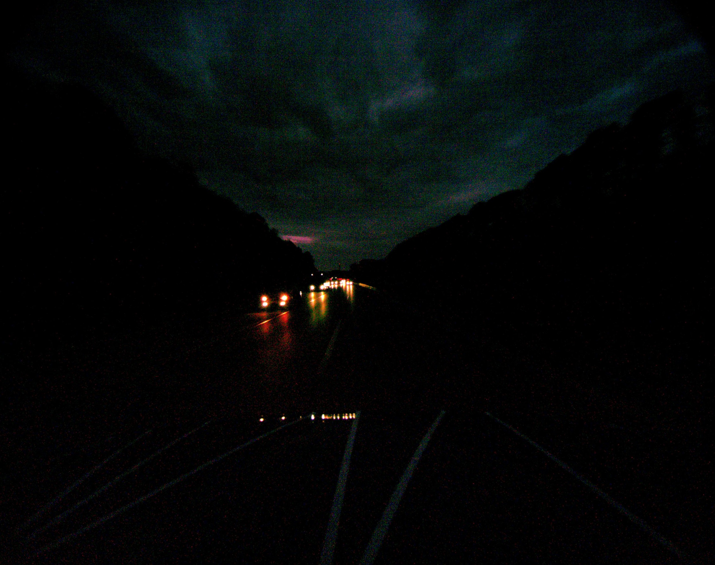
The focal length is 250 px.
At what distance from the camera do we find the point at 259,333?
28.5ft

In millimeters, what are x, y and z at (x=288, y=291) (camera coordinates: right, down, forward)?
(-5001, 467, 17936)

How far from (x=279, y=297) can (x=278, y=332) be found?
7655 mm

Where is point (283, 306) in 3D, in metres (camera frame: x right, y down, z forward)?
(-4.74, 1.34, 15.87)

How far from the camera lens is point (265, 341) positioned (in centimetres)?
743

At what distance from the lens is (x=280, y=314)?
46.3ft

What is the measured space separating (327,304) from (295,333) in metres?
10.9

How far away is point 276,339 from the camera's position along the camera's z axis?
7.74 meters

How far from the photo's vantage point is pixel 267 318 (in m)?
12.7

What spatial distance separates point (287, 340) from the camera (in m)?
7.52

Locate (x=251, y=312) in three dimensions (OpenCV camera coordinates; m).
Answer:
(-6.64, 1.66, 15.56)

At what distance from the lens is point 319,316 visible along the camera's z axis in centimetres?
1251

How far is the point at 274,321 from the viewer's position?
11.6 m

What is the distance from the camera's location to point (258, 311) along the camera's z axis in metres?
15.9
